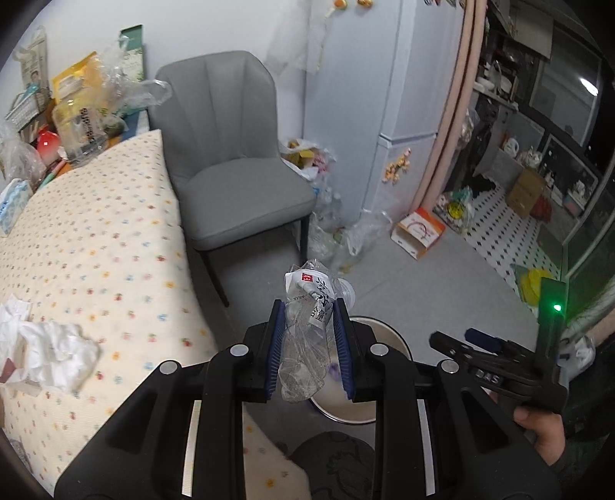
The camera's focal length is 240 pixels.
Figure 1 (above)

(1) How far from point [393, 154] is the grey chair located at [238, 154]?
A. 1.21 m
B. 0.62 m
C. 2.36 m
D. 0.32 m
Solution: B.
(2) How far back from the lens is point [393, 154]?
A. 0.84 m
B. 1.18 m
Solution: A.
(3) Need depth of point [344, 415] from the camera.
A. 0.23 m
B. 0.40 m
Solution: B.
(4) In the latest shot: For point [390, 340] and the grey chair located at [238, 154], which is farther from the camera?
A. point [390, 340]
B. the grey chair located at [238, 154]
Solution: B.
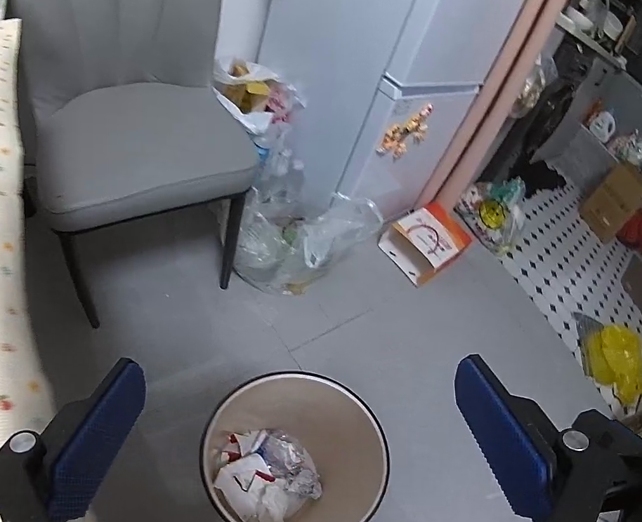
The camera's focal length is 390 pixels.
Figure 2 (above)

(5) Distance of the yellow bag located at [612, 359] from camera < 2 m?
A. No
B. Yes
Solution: B.
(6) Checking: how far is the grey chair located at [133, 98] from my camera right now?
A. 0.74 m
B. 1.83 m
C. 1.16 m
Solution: A.
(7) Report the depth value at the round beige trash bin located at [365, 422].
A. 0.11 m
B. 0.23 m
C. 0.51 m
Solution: C.
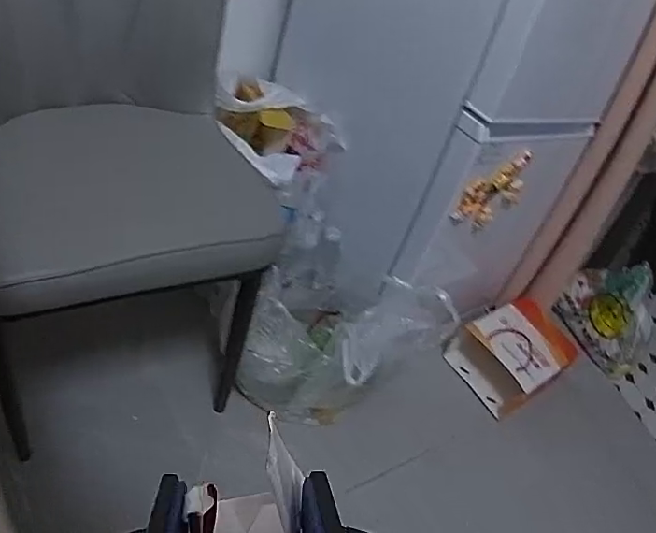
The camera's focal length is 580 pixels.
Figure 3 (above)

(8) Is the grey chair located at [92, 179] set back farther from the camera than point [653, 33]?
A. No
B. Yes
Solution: A.
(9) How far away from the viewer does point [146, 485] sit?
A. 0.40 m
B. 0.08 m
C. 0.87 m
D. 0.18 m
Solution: C.
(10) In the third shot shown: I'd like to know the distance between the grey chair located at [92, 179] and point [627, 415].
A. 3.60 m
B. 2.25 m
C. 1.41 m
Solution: C.
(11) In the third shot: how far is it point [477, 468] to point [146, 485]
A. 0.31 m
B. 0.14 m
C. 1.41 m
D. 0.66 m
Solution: D.
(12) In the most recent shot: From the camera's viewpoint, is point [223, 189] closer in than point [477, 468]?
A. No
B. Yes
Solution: B.
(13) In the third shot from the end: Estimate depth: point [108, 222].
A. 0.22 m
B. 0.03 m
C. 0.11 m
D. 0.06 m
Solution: A.
